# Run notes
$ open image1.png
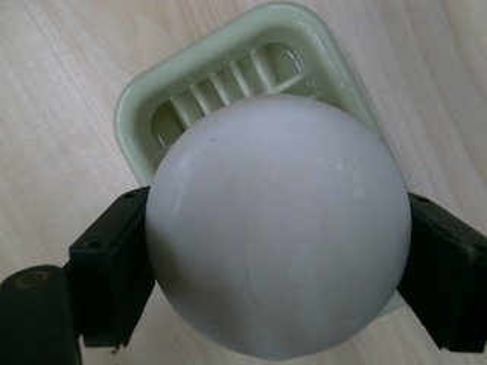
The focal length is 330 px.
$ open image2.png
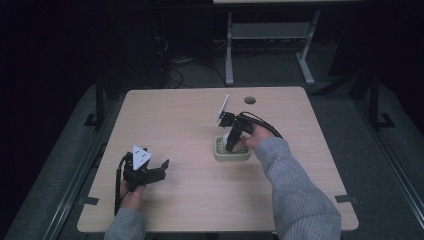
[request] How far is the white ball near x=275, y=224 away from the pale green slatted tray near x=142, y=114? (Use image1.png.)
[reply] Best guess: 0.073 m.
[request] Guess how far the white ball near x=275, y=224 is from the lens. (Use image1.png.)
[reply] It's roughly 0.070 m from the lens.
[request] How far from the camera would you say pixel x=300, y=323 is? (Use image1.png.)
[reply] About 0.073 m from the camera.
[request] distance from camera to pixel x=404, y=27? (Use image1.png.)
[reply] About 0.143 m from the camera.
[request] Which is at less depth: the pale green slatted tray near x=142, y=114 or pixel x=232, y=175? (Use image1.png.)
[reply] pixel x=232, y=175
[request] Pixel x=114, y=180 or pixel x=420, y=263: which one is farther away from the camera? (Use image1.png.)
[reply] Farther: pixel x=114, y=180
